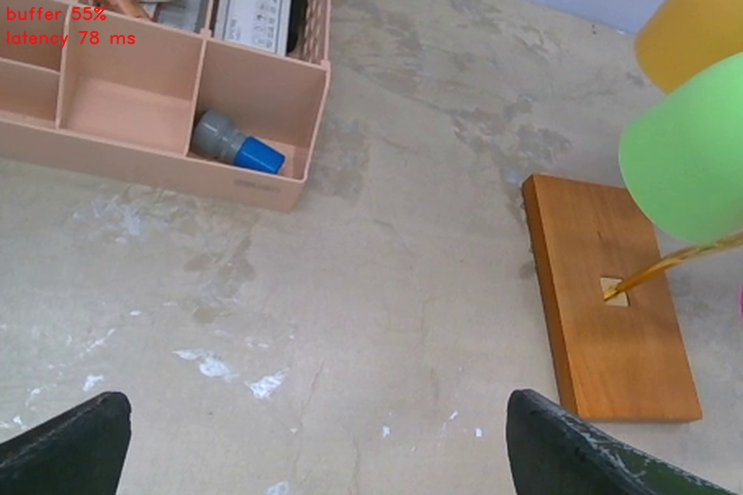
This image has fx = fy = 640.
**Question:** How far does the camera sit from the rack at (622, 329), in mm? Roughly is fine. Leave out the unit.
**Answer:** 510

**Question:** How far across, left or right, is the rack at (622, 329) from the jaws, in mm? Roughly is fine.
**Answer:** 228 to the right

